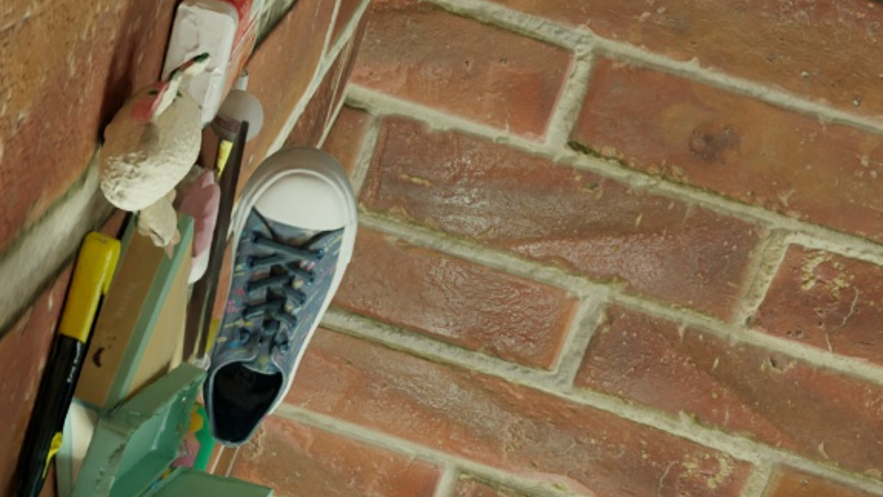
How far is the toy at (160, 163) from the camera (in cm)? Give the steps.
Edges: (205, 53), (155, 246)
True span across the line of sight ≈ 10.2 cm
Apparent span = sqrt((205 - 155)^2 + (246 - 53)^2) = 199 px
Focal length ≈ 1410 px
Depth = focal length * true span / apparent span = 1410 * 10.2 / 199 = 72.3 cm
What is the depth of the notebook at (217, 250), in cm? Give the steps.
Edges: (233, 119), (192, 359)
True span across the line of sight ≈ 18.5 cm
Apparent span = sqrt((233 - 192)^2 + (359 - 119)^2) = 243 px
Depth = focal length * true span / apparent span = 1410 * 18.5 / 243 = 107.3 cm
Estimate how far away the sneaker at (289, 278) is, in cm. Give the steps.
Edges: (310, 148), (243, 443)
True span across the line of sight ≈ 21.4 cm
Apparent span = sqrt((310 - 243)^2 + (443 - 148)^2) = 303 px
Depth = focal length * true span / apparent span = 1410 * 21.4 / 303 = 99.6 cm
